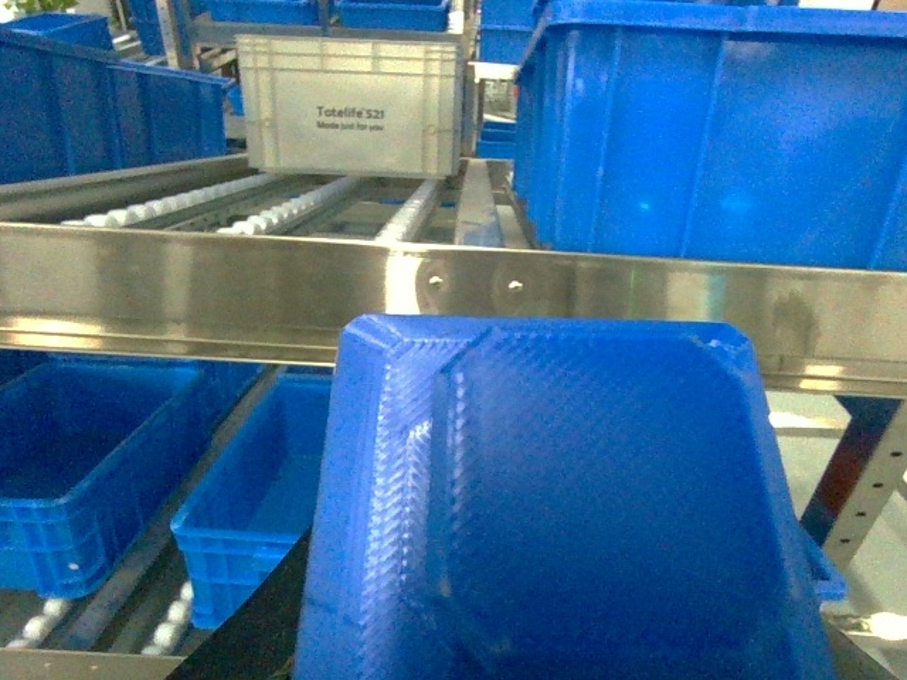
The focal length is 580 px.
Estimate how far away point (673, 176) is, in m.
0.389
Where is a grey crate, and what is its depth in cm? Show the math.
Pixel: (352, 106)
Edge pixels: (243, 104), (461, 108)
Size in the image = √((461 - 243)² + (108 - 104)²) = 218 px
Actual size ≈ 36.5 cm
Depth = focal length · actual size / size in the image = 580 · 36.5 / 218 = 97.1 cm
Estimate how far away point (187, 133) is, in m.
1.085
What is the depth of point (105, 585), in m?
0.774
